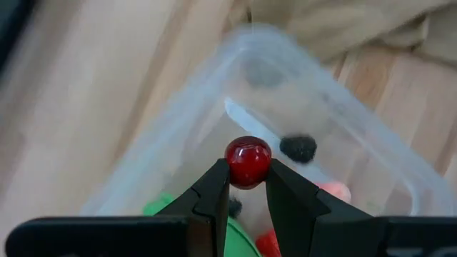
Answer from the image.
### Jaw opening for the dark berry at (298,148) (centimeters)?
About 2.7 cm.

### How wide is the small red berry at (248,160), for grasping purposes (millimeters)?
About 18 mm.

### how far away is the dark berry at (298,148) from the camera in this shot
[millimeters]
About 174 mm.

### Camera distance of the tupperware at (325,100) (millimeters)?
About 194 mm.

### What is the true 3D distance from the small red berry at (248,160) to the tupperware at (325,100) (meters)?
About 0.129 m.

